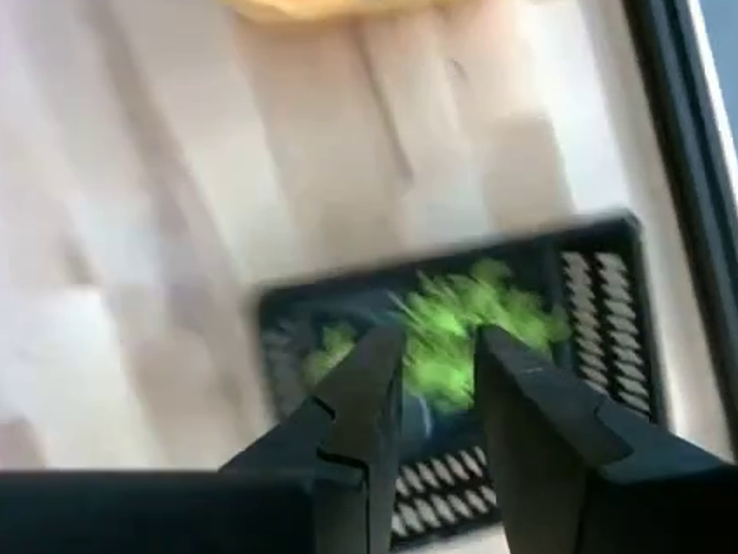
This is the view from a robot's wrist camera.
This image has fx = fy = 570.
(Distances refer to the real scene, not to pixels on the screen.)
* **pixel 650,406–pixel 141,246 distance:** 22.7 cm
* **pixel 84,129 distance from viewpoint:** 24.0 cm
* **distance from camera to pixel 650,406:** 23.5 cm
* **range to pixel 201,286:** 25.2 cm
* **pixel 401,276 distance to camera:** 25.5 cm
